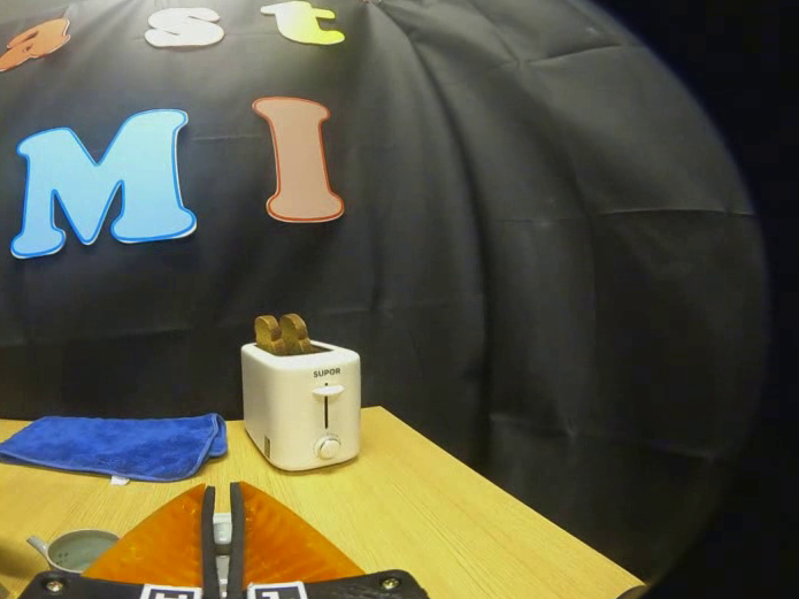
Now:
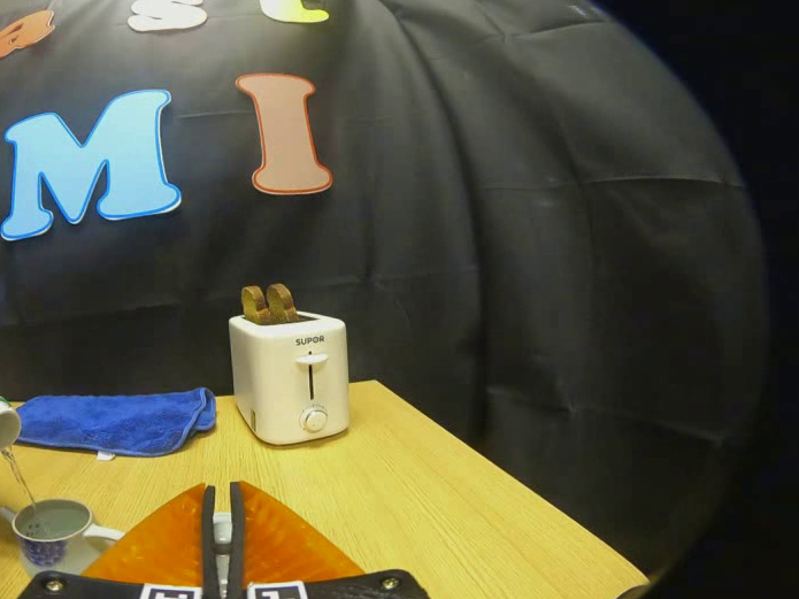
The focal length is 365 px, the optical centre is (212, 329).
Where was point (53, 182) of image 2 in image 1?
[66, 200]
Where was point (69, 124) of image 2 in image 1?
[84, 141]
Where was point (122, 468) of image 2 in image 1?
[138, 493]
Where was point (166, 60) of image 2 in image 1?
[182, 78]
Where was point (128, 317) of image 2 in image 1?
[139, 341]
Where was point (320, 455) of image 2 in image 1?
[332, 481]
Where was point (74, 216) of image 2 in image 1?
[87, 237]
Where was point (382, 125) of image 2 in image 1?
[394, 153]
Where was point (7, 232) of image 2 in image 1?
[18, 250]
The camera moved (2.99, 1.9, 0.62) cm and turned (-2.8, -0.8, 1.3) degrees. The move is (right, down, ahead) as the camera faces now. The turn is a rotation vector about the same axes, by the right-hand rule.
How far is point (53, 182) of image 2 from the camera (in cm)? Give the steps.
Match in image 1: (66, 200)
Lens distortion: too large to triangulate
Estimated depth: about 60.3 cm
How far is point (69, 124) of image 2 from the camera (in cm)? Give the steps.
Match in image 1: (84, 141)
Lens distortion: too large to triangulate
Estimated depth: about 58.7 cm
